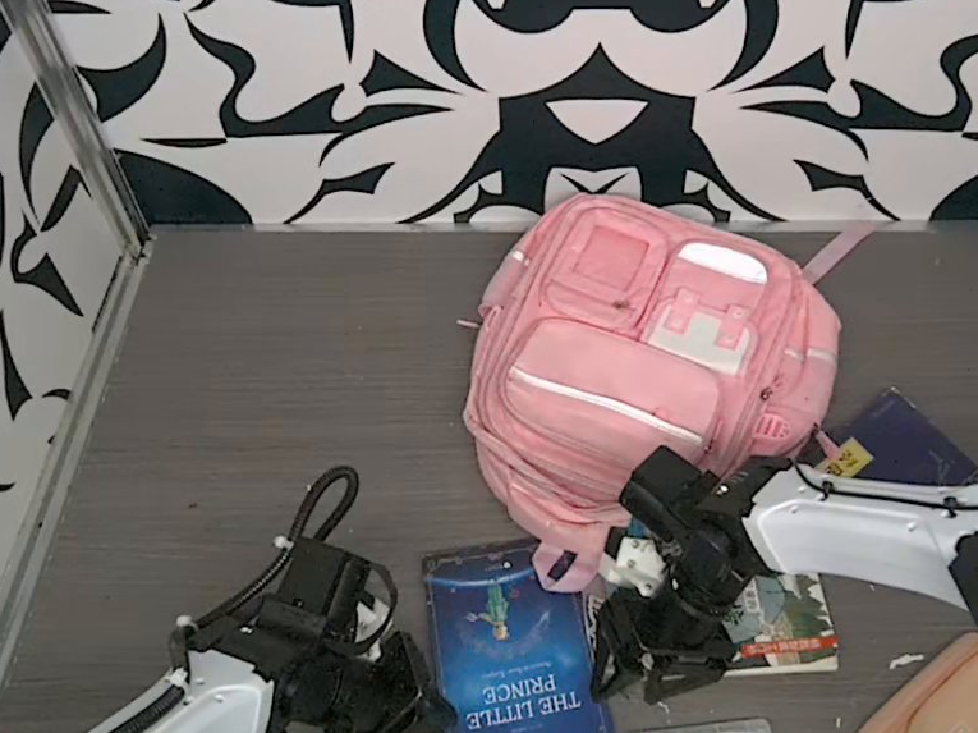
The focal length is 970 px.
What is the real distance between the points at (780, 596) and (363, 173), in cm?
71.5
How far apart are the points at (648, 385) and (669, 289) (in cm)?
13.9
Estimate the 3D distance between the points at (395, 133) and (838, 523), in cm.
77.3
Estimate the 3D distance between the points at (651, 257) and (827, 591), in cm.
42.0
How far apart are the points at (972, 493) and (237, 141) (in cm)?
94.3
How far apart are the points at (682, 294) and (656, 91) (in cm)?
24.6
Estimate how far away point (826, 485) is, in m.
0.63
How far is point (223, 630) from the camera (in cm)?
65.0
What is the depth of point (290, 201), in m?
1.26
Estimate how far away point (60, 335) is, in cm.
115.8
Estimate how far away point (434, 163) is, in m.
1.21
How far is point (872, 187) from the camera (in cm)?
126.1
